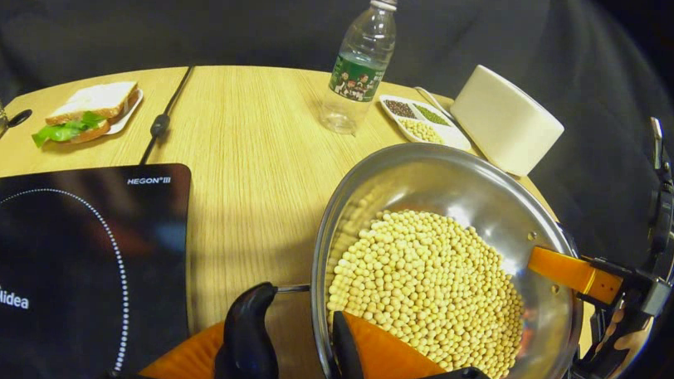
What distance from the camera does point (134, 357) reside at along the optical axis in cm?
7.5

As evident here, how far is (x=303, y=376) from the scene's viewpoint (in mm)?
131

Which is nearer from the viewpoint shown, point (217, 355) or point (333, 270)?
point (217, 355)

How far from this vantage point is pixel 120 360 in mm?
70

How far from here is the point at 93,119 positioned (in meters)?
0.193

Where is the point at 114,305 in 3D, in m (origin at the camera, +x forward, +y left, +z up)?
(0.088, 0.113, -0.068)

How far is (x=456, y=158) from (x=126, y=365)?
29.5 cm

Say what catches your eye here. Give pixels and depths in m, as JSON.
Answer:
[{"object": "cooktop", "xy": [65, 269], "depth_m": 0.084}]

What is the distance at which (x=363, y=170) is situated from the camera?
0.578ft

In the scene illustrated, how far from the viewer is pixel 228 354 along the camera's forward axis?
0.081 metres

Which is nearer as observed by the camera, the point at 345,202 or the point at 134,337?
the point at 134,337

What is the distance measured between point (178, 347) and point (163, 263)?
59mm

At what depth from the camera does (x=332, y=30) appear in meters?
0.480

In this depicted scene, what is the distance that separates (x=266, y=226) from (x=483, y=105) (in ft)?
1.703

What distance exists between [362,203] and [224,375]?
15.3 cm

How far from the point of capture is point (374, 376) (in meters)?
0.072

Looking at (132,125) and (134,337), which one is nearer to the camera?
(134,337)

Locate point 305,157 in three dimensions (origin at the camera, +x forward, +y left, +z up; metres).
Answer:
(0.280, 0.032, 0.039)
